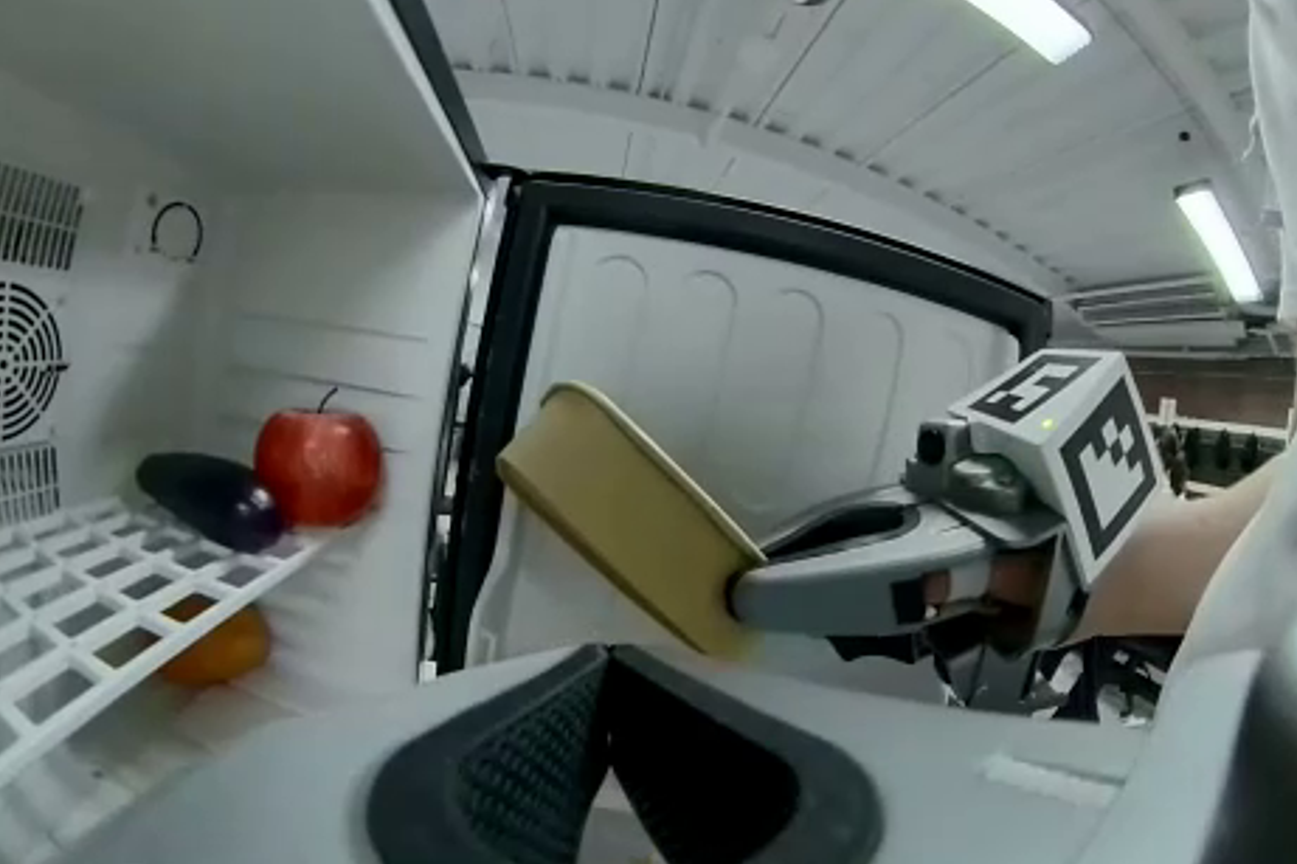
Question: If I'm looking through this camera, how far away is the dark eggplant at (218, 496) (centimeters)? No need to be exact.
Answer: 17 centimeters

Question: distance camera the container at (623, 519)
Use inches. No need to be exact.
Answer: 7 inches

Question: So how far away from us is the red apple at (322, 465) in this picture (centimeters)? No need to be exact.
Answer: 21 centimeters

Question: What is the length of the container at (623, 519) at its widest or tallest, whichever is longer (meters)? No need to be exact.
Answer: 0.11 meters

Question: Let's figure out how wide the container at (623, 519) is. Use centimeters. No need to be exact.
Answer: 5 centimeters

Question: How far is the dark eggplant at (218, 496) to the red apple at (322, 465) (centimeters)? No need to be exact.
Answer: 6 centimeters

